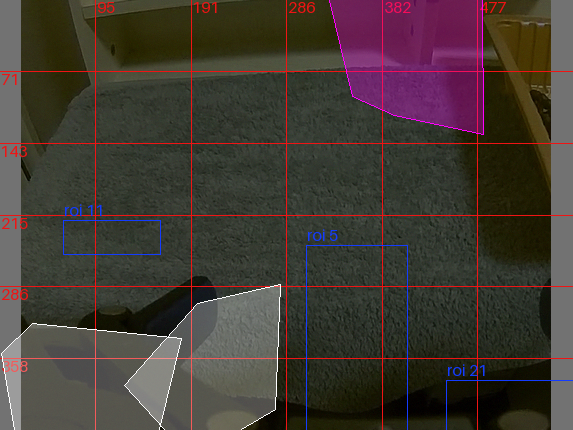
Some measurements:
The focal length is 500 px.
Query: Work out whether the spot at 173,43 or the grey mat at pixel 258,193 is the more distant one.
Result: spot at 173,43
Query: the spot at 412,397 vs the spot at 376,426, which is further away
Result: spot at 412,397
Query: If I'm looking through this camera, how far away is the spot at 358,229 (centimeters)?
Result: 31.8
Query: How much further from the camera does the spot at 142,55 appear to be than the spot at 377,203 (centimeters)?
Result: 18.4
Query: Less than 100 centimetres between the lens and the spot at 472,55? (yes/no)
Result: Yes
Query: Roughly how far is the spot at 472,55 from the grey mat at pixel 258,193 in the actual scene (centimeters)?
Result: 29.3
